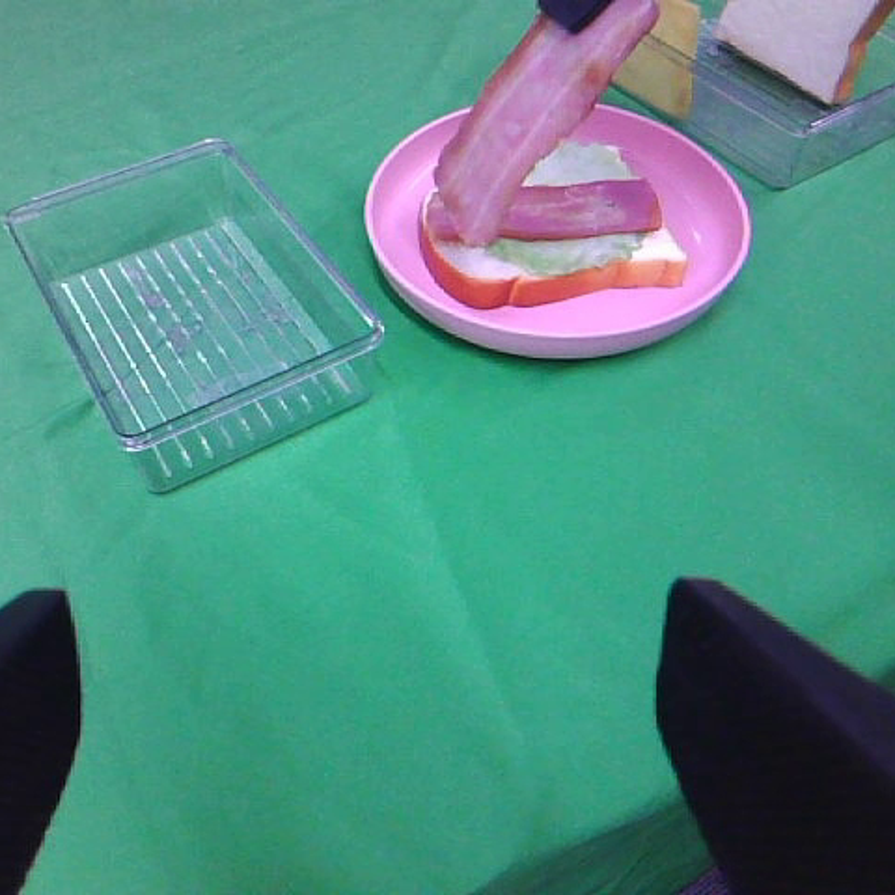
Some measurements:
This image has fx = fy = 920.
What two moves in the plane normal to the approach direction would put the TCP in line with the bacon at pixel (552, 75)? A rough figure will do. Right by 9 cm / up by 6 cm.
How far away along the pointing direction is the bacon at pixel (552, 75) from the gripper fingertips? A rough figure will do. About 35 cm.
